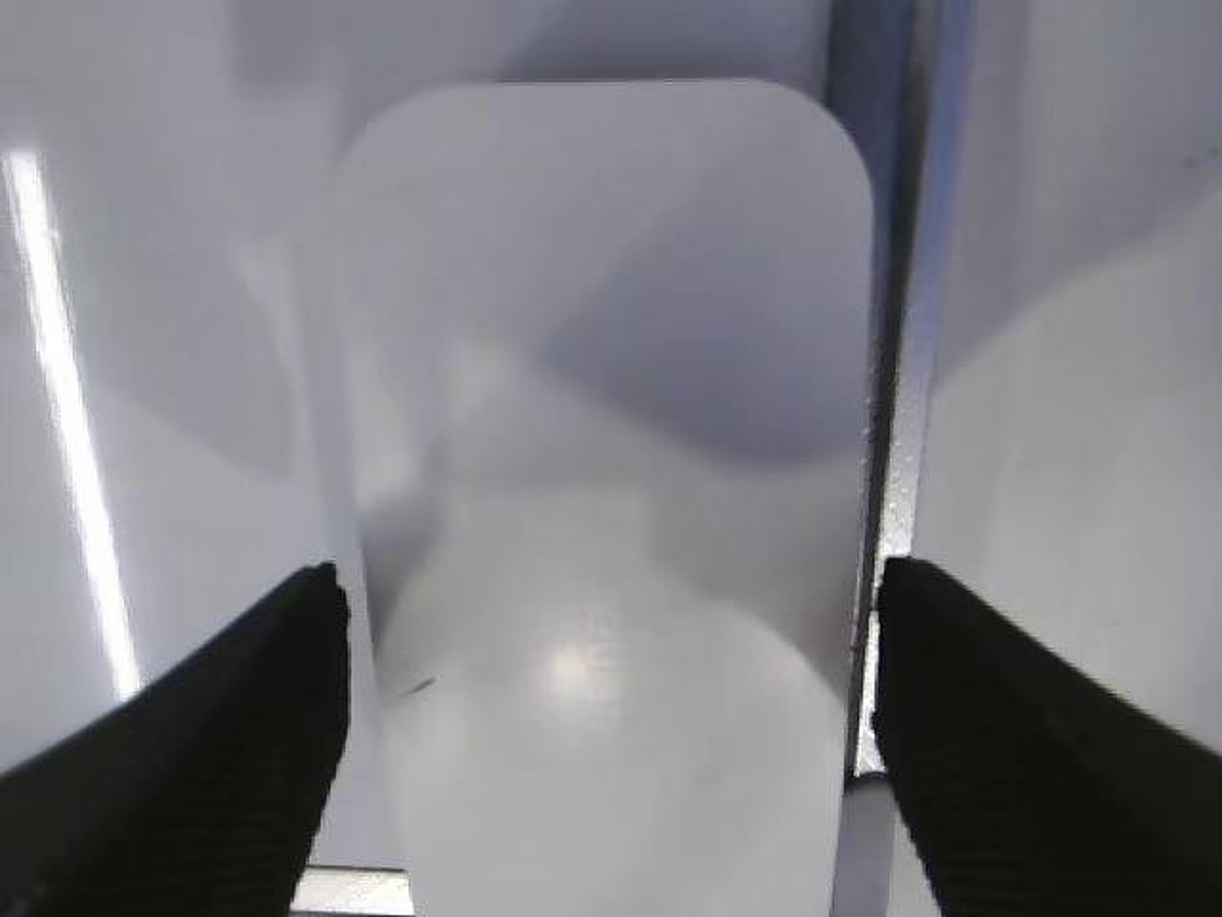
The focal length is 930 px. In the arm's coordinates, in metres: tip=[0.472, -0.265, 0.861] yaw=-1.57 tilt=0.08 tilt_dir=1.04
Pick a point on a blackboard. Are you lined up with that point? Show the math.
Blackboard: at (611, 440)
Spot straight below the gripper: (607, 604)
Gap right in the image ≈ 0.000 m
Gap up in the image ≈ 0.023 m
Image right, in the arm's axes = (cos(yaw), sin(yaw)) = (cos(-1.57), sin(-1.57)) = (0.001, -1.000)
Image up, in the arm's axes = (-sin(yaw), cos(yaw)) = (1.000, 0.001)
Move = gap right × image right + gap up × image up = 0.000 × (0.001, -1.000) + 0.023 × (1.000, 0.001) = (0.023, 0.000) m
Goal = tip + move = (0.472, -0.265) + (0.023, 0.000) = (0.495, -0.265) m
Length of the move = √(0.023² + 0.000²) = 0.023 m
Lined up (within 0.02 m)? 0.023 ≥ 0.02, so no
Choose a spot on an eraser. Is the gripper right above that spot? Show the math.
Eraser: at (602, 480)
Spot straight below the gripper: (607, 604)
Gap right in the image ≈ -0.001 m
Gap up in the image ≈ 0.017 m
Image right, in the arm's axes = (cos(yaw), sin(yaw)) = (cos(-1.57), sin(-1.57)) = (0.001, -1.000)
Image up, in the arm's axes = (-sin(yaw), cos(yaw)) = (1.000, 0.001)
Move = gap right × image right + gap up × image up = -0.001 × (0.001, -1.000) + 0.017 × (1.000, 0.001) = (0.017, 0.001) m
Goal = tip + move = (0.472, -0.265) + (0.017, 0.001) = (0.489, -0.264) m
Length of the move = √(0.017² + 0.001²) = 0.017 m
Lined up (within 0.02 m)? 0.017 < 0.02, so yes
